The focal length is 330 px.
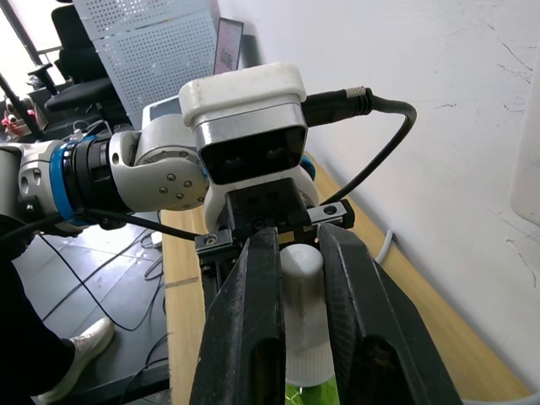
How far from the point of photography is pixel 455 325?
0.299 metres

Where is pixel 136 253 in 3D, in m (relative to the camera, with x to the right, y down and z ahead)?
(-0.555, 0.219, 1.362)

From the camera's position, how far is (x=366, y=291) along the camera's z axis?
0.219ft

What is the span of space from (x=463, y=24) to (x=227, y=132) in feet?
0.663

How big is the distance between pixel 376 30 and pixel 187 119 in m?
0.272

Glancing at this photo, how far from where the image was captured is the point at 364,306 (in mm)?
64

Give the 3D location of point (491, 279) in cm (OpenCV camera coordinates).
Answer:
(18.2, 6.5, 26.9)

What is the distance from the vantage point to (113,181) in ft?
0.714

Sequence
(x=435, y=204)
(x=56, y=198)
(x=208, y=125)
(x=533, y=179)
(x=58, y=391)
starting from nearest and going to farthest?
(x=208, y=125)
(x=533, y=179)
(x=56, y=198)
(x=435, y=204)
(x=58, y=391)

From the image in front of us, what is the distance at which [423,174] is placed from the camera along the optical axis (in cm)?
31.7

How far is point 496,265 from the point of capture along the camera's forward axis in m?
0.259

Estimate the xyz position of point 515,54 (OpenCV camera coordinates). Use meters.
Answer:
(0.142, -0.085, 0.189)

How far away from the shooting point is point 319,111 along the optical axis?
0.143 m

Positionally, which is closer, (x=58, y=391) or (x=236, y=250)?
(x=236, y=250)

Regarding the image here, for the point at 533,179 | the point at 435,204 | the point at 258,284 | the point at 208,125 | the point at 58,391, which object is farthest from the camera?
the point at 58,391

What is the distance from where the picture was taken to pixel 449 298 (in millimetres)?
338

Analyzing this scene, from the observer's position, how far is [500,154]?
22.5cm

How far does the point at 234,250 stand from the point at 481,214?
21.6cm

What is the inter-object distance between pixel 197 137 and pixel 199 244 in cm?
5.1

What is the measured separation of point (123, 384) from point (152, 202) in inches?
35.83

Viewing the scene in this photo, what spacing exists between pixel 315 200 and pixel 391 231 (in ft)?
0.878

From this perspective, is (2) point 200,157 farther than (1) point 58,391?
No

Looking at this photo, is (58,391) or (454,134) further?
(58,391)
